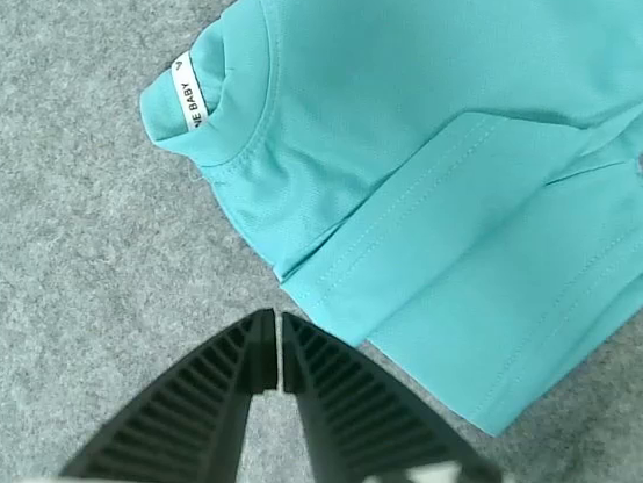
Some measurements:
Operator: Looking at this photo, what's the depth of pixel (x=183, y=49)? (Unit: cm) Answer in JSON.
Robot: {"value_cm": 21.7}
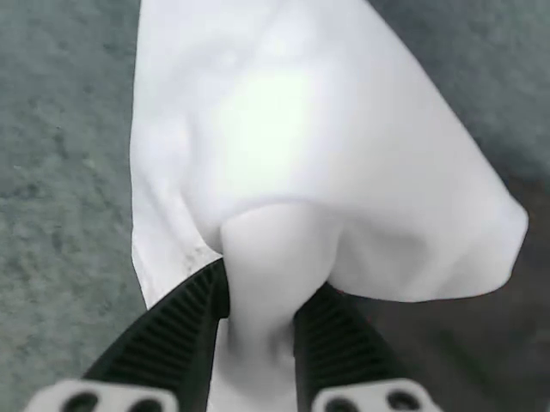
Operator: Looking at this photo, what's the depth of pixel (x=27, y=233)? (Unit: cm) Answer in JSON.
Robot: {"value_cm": 25.7}
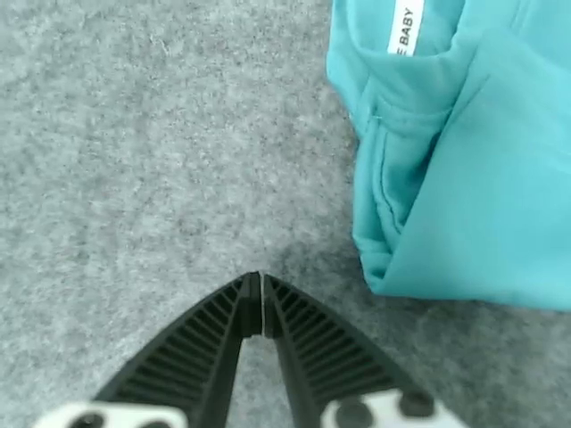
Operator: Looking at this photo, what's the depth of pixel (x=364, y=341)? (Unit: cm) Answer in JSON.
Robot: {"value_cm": 9.6}
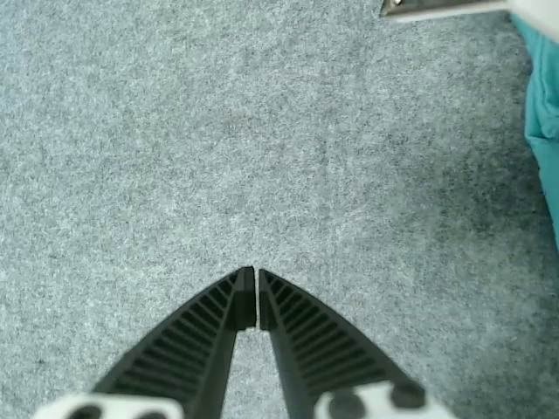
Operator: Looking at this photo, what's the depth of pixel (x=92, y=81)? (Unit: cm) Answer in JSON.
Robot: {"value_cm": 25.1}
